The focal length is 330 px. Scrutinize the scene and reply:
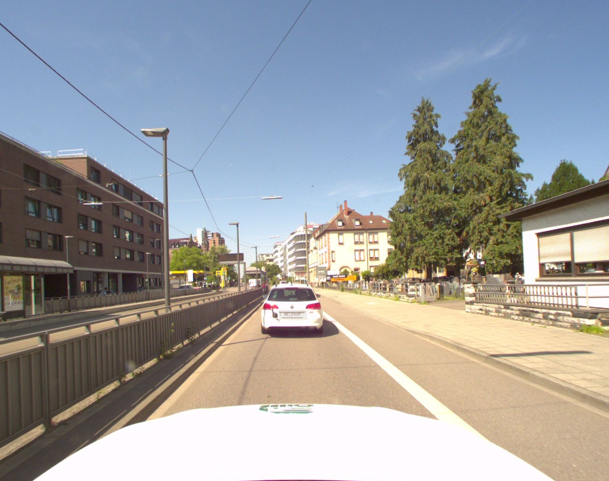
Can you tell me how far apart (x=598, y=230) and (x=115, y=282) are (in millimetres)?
52292

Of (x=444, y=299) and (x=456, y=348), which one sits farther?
(x=444, y=299)

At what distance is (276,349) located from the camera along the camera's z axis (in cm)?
705

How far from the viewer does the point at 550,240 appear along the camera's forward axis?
1149 centimetres

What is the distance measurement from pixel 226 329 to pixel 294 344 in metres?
2.85

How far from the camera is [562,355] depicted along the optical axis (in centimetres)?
572

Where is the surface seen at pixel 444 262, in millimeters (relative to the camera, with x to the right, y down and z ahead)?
(11948, 2002, 29545)

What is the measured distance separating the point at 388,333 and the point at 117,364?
6.95 metres

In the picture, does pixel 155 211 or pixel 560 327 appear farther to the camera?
pixel 155 211

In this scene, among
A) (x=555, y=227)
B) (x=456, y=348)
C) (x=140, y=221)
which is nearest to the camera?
(x=456, y=348)

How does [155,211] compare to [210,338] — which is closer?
[210,338]

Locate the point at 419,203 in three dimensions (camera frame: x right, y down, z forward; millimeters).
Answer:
(8765, -2739, 26936)

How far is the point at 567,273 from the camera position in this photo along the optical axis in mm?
10836

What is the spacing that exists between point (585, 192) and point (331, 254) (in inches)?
2233

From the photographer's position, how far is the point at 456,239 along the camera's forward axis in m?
31.1

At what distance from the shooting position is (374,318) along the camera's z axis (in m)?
12.9

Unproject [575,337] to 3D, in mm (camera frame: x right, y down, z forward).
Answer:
(5650, 2029, 7202)

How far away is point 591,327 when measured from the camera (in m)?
7.95

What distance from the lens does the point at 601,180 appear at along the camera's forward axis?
9.12m

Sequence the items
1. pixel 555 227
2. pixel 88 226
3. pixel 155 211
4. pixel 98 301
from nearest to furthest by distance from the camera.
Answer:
pixel 555 227 < pixel 98 301 < pixel 88 226 < pixel 155 211

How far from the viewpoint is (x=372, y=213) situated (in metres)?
73.2

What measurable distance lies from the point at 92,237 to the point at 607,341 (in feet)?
148

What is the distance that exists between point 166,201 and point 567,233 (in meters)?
11.7
